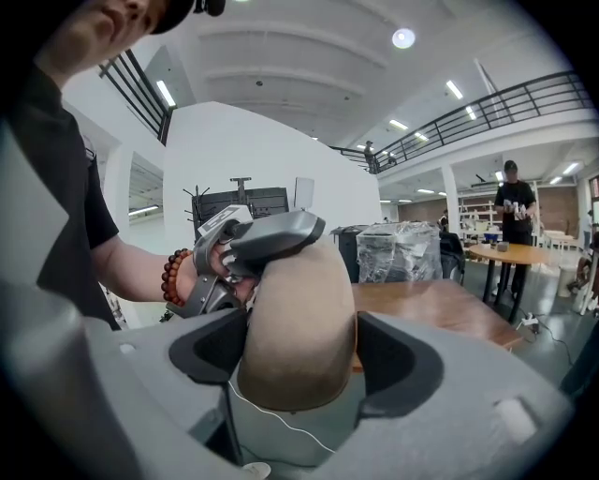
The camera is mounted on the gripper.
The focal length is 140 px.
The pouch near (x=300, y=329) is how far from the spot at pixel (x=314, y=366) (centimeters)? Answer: Around 2.3cm.
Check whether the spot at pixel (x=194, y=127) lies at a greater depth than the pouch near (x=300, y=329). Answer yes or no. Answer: Yes.
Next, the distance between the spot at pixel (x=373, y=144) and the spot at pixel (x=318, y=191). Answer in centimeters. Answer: Around 592.2cm.
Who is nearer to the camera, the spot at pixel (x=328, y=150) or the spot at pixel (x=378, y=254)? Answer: The spot at pixel (x=378, y=254).
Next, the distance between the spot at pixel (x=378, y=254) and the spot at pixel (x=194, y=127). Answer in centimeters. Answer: Around 284.0cm.
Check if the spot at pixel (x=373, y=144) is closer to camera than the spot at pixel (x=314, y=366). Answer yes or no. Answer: No.
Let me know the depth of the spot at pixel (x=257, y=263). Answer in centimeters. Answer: Around 12.1cm.
